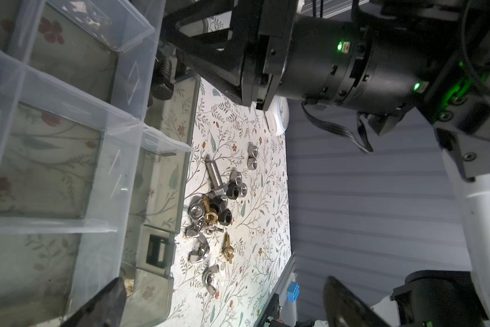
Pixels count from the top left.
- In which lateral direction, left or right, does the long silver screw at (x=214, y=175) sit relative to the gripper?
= left
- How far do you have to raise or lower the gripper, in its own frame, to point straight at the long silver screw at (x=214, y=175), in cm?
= down 5.1
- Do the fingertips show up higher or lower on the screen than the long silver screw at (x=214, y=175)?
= lower
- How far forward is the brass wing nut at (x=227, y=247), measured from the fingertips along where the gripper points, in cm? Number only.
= 19.0
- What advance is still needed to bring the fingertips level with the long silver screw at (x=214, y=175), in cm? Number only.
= 21.3
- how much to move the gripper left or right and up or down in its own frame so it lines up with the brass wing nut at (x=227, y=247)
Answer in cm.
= right 1.0 and down 16.8
